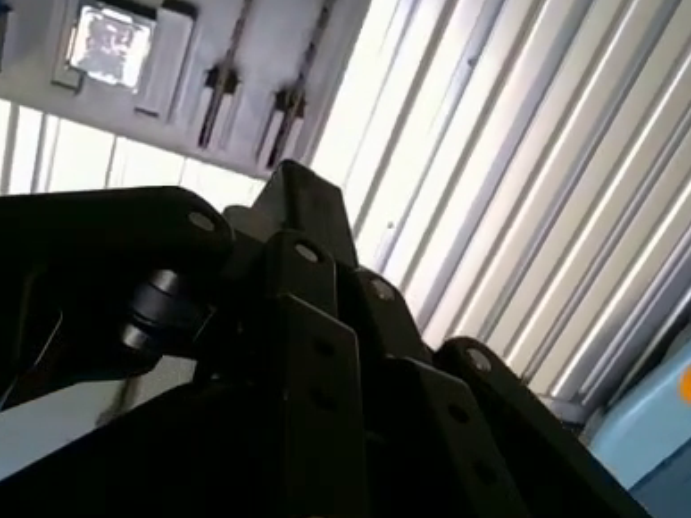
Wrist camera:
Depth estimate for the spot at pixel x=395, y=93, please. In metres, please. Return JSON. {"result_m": 0.363}
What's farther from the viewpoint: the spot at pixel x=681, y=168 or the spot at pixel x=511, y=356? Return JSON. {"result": "spot at pixel x=511, y=356"}
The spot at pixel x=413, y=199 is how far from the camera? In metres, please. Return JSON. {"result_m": 0.395}
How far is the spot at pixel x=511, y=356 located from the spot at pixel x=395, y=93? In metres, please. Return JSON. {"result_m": 0.187}
